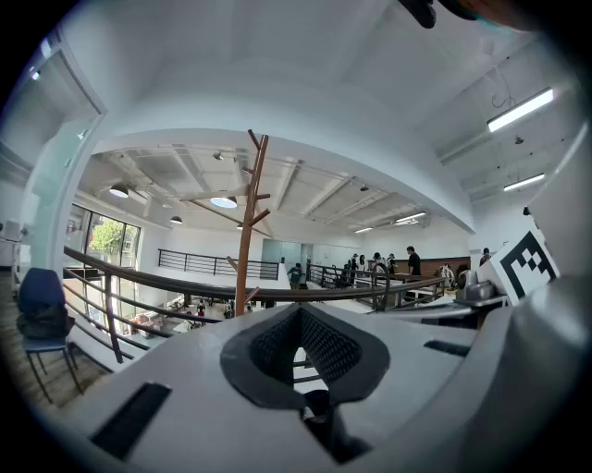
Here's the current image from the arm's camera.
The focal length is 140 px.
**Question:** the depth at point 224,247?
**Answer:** 589 cm.

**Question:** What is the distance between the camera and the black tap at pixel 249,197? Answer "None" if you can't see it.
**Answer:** None

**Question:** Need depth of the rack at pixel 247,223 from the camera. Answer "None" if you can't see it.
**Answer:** 49 cm.

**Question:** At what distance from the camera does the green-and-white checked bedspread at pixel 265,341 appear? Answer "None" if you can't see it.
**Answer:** None

